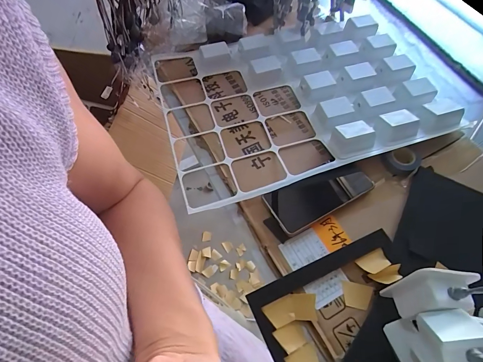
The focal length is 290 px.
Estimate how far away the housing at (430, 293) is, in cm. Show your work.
Edges: (386, 287), (478, 280)
Real size ≈ 9.2 cm
Size in the image = √((478 - 386)² + (287 - 280)²) = 92 px
Depth = focal length · real size / size in the image = 290 · 9.2 / 92 = 29.0 cm
